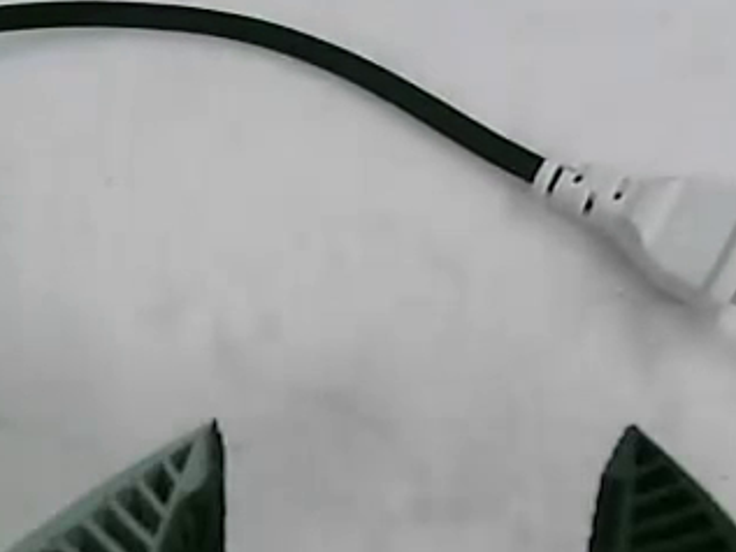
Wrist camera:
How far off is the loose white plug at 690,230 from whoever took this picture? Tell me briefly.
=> Approximately 0.178 m.
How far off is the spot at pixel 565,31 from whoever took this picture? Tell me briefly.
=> Approximately 0.204 m.
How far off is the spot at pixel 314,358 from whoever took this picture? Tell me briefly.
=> Approximately 0.190 m.
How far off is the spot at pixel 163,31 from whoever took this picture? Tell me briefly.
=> Approximately 0.215 m.
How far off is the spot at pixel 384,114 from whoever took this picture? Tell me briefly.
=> Approximately 0.203 m.
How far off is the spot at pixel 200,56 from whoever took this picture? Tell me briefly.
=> Approximately 0.212 m.
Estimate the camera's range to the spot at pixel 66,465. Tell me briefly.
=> I'd estimate 0.189 m.
